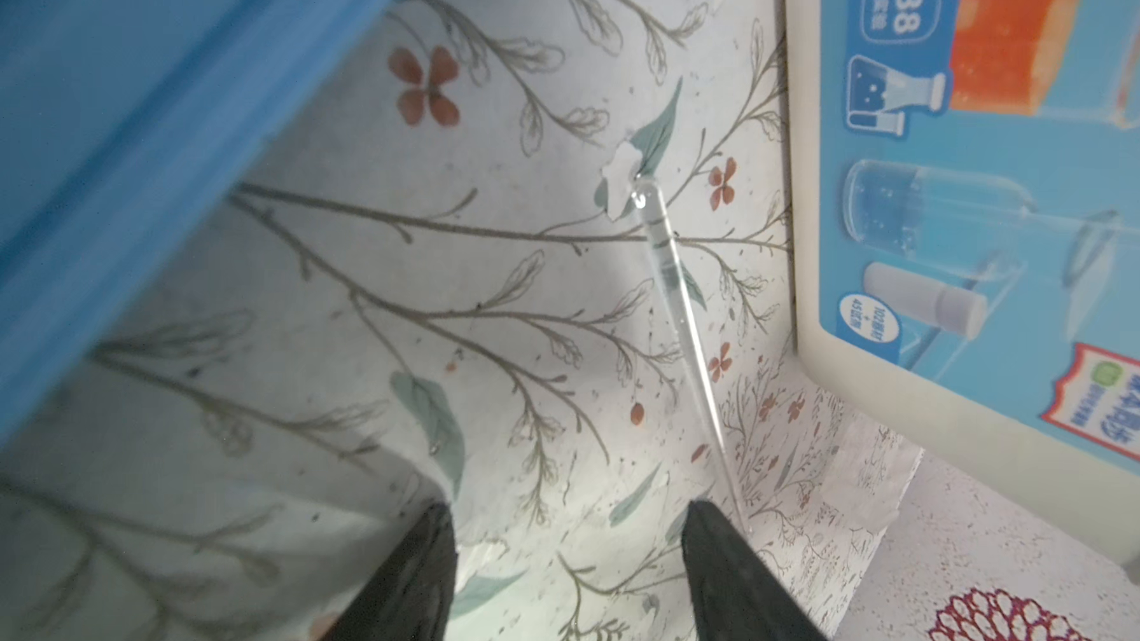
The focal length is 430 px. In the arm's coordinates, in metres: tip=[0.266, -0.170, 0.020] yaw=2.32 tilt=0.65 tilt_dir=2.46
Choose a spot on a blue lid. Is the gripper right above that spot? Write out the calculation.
Blue lid: at (180, 16)
Spot straight below the gripper: (524, 471)
Error right in the image ≈ -0.043 m
Error up in the image ≈ 0.090 m
Image right, in the arm's axes = (cos(yaw), sin(yaw)) = (cos(2.32), sin(2.32)) = (-0.681, 0.732)
Image up, in the arm's axes = (-sin(yaw), cos(yaw)) = (-0.732, -0.681)
Move = error right · image right + error up · image up = -0.043 · (-0.681, 0.732) + 0.090 · (-0.732, -0.681) = (-0.037, -0.093) m
Goal = tip + move = (0.266, -0.170) + (-0.037, -0.093) = (0.229, -0.263) m
Length of the move = √((-0.037)² + (-0.093)²) = 0.100 m
Lined up (within 0.02 m)? 0.100 ≥ 0.02, so no
